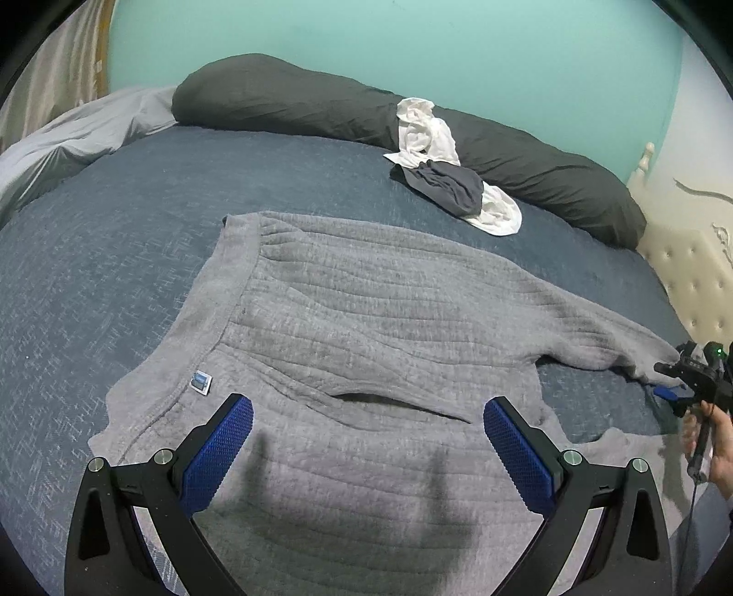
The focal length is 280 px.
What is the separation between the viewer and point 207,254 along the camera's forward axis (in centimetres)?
27.2

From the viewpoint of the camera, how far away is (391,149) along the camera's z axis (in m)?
0.688

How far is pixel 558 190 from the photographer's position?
0.700m

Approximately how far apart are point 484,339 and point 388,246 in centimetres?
14.7

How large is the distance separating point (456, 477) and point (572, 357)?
22.8cm

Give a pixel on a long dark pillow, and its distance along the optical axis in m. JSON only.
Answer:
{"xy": [284, 96], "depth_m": 0.586}

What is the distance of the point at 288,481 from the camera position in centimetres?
13.9

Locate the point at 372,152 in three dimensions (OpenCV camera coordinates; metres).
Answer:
(0.013, -0.418, 0.652)

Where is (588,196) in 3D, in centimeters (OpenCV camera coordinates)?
(76.1, -39.9, 68.9)

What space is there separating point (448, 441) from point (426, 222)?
361 millimetres

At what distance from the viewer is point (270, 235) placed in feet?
0.884

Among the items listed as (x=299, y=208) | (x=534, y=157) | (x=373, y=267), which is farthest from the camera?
(x=534, y=157)

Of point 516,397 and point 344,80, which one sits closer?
point 516,397

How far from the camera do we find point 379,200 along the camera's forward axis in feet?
1.504

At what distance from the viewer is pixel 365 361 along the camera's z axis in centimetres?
18.8

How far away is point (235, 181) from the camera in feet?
1.341

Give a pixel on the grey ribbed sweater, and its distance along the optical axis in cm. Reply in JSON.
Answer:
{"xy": [366, 312], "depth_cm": 24.8}

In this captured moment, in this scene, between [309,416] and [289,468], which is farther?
[309,416]

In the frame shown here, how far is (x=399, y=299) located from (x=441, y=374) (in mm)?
80
